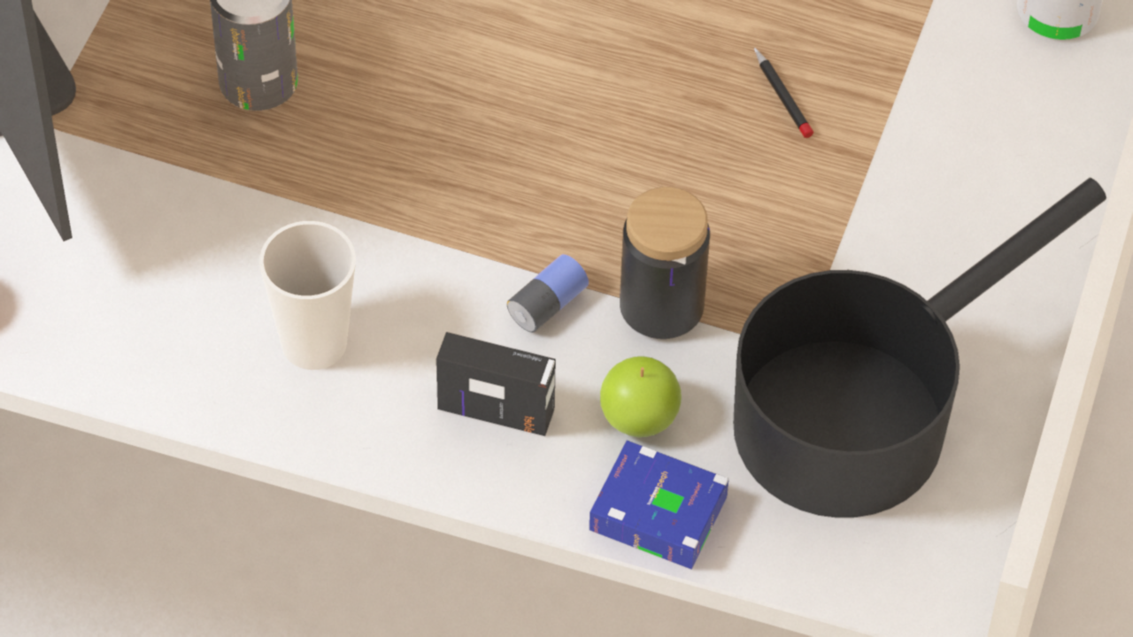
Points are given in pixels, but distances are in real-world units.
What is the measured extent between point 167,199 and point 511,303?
12.02 inches

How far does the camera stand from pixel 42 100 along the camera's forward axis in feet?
8.507

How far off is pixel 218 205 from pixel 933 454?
2.041 feet

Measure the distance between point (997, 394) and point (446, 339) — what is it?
43.9 cm

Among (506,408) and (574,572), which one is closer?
(506,408)

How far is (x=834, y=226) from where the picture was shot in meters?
2.848

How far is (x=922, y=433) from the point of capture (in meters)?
2.623

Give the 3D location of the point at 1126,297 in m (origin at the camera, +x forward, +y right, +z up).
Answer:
(3.718, 0.595, 0.022)

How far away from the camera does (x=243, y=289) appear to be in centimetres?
280.3

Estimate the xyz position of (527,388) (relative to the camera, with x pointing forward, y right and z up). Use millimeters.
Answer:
(2679, -29, -54)

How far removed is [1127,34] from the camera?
296.7 cm

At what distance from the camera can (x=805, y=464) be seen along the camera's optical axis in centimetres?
263.7

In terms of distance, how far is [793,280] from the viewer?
2.700m

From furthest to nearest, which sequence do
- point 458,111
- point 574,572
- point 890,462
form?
point 574,572 > point 458,111 > point 890,462

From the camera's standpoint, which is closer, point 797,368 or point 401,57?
point 797,368

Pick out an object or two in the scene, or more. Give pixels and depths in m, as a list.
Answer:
- box (496, 383): 2.686 m
- pot (863, 376): 2.760 m

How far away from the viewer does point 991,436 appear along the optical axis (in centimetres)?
273.5

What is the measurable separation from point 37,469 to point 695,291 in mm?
1070
